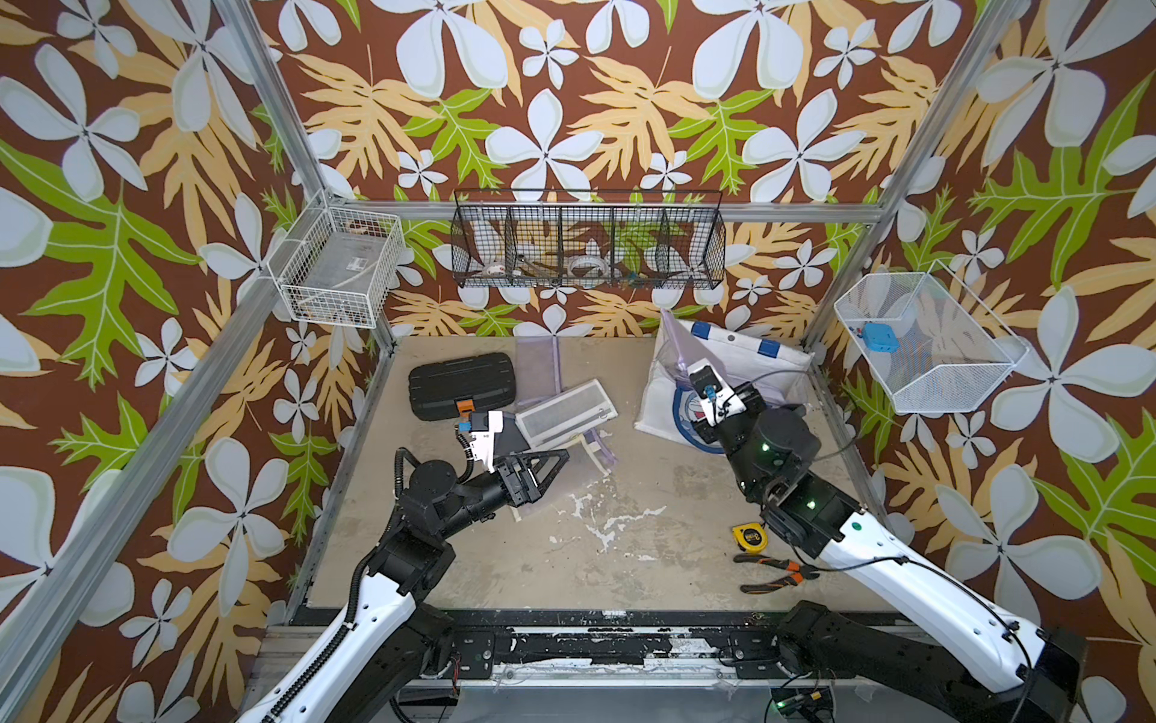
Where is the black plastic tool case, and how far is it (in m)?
(466, 386), 1.071 m
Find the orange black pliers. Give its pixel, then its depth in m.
(796, 573), 0.842 m
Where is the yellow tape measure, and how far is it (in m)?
(746, 541), 0.854 m
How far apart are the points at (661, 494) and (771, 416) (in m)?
0.479
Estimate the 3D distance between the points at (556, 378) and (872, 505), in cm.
77.6
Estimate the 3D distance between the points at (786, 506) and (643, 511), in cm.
43.2
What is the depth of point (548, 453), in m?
0.623
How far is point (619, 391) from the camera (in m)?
1.100
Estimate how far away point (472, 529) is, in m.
0.902
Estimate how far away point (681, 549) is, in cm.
87.9
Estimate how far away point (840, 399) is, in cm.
115.3
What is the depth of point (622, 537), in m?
0.890
